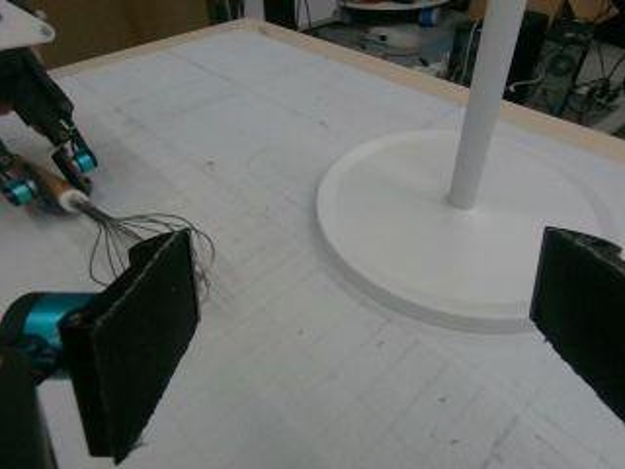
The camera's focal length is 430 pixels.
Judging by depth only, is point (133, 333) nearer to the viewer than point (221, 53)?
yes
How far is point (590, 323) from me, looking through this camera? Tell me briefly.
Seen from the camera, point (590, 323) lies at a depth of 8.0 cm.
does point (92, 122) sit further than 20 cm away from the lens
yes
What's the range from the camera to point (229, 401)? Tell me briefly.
In camera coordinates, point (229, 401) has a depth of 20.9 cm.
